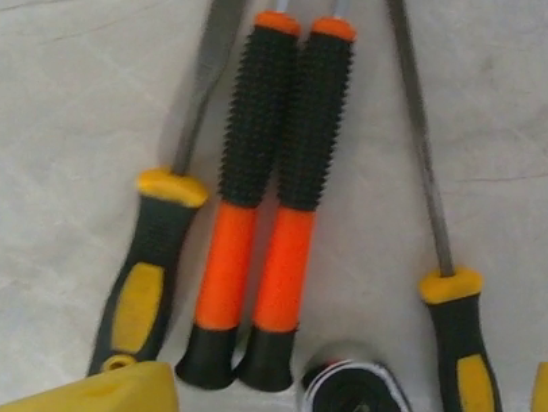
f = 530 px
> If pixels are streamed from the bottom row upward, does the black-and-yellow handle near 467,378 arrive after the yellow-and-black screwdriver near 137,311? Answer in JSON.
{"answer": "no"}
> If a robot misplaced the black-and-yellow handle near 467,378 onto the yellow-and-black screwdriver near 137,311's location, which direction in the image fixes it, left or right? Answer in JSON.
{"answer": "right"}
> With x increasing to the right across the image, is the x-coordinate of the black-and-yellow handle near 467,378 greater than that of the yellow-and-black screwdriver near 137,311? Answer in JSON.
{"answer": "yes"}
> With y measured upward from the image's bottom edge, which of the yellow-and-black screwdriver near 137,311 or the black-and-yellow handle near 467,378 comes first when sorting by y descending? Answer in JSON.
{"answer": "the yellow-and-black screwdriver"}
